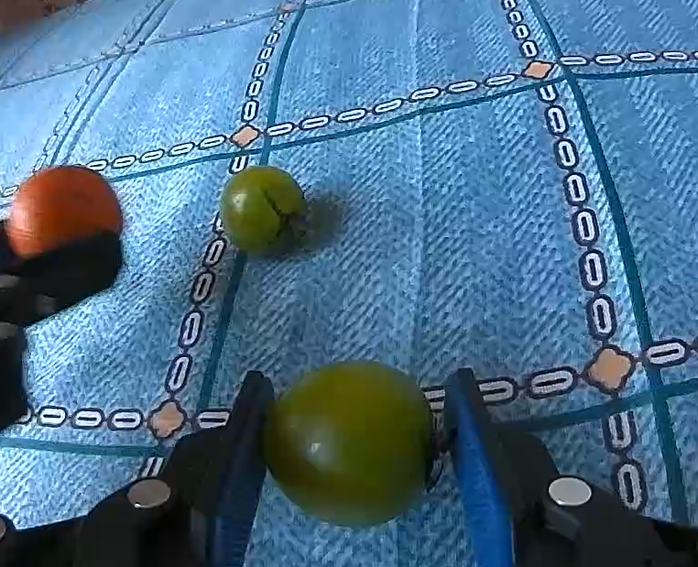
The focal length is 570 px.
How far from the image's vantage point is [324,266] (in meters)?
0.18

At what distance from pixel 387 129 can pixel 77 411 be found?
0.15 metres

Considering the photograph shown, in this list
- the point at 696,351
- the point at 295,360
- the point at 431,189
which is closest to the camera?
the point at 696,351

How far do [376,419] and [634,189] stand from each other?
0.392ft

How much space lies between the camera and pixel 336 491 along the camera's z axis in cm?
10.0

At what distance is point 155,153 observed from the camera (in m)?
0.24

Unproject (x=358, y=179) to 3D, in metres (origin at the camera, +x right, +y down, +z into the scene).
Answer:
(0.003, -0.037, 0.200)

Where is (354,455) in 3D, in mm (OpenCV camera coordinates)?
(1, 31, 98)

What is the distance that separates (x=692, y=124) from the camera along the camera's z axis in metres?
0.17

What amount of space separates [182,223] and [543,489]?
0.563 ft

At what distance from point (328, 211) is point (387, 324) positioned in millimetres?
52

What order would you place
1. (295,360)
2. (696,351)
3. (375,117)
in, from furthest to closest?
1. (375,117)
2. (295,360)
3. (696,351)

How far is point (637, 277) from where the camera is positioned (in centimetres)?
14.4

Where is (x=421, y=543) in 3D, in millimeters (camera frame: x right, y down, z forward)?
(17, 61, 122)

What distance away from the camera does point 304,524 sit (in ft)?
0.43

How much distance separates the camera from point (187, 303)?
185 millimetres

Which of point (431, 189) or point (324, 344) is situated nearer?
point (324, 344)

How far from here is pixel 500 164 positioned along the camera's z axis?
18.4 cm

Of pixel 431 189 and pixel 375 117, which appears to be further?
pixel 375 117

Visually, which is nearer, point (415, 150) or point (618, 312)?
point (618, 312)

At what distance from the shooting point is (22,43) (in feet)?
1.34

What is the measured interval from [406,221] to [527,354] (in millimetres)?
61

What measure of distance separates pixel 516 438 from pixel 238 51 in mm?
257
